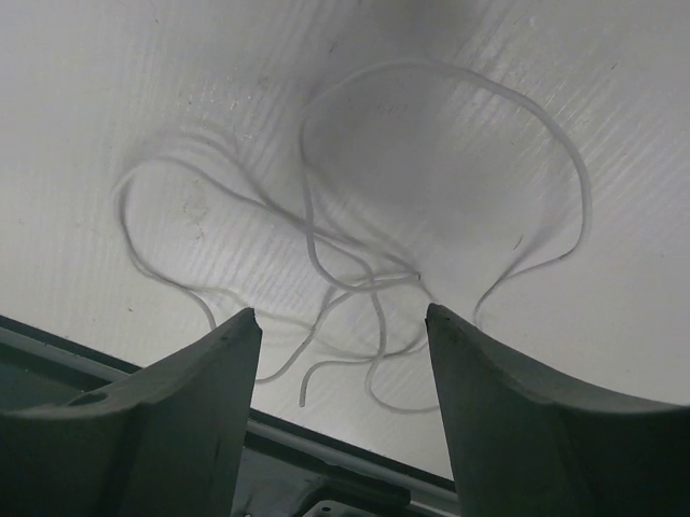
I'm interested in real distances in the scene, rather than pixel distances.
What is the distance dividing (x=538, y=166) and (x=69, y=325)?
0.762ft

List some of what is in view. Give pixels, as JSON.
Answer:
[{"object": "whitish-clear cables", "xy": [361, 278]}]

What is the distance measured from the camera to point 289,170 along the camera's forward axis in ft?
0.518

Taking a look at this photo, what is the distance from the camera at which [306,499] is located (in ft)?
0.987

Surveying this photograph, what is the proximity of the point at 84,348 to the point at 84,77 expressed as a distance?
149mm

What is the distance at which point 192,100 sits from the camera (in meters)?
0.145

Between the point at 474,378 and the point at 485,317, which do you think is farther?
the point at 485,317

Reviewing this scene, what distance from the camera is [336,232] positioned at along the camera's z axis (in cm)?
17.3

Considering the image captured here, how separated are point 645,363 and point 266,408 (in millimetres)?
202

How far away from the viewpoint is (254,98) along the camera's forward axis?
143 mm

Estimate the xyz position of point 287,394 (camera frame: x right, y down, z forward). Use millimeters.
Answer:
(-33, 74, 237)

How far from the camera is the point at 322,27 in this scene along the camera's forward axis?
130 mm

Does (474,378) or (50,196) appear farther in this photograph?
(50,196)

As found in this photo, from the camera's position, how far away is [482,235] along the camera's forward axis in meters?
0.169

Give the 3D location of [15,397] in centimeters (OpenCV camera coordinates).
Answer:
(-20.1, 8.1, 25.3)

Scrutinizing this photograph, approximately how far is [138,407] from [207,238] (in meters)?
0.121

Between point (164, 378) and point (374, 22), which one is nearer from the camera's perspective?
point (164, 378)

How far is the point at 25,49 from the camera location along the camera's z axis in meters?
0.138
